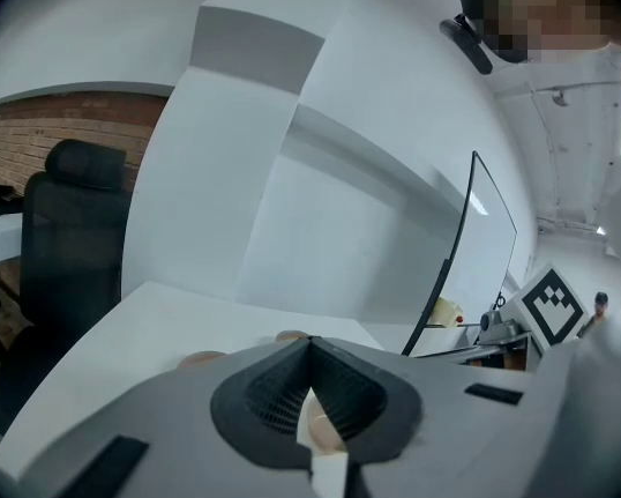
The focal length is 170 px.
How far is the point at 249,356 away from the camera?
76mm

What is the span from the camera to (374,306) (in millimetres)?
974

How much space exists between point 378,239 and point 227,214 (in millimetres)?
724

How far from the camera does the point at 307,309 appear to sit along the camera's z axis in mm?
838

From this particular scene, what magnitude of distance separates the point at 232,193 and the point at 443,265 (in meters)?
0.867

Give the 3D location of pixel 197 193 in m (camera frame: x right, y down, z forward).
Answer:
(-0.333, -0.167, 0.451)

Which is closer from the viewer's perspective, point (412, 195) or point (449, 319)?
point (449, 319)

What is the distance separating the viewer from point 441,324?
2.057 feet

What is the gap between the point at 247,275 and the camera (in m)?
0.716

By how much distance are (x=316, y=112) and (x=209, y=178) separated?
433mm

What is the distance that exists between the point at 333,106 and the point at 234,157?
40.2 cm

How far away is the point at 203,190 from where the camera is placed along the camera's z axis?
45.5 cm

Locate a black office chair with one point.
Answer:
(62, 250)

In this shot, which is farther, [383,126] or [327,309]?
[327,309]

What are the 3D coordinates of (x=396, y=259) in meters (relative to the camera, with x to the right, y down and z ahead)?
(0.499, 0.059, 0.951)

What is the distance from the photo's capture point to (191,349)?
0.924ft

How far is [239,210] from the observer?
497 millimetres

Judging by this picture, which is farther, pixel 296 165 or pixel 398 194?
pixel 398 194
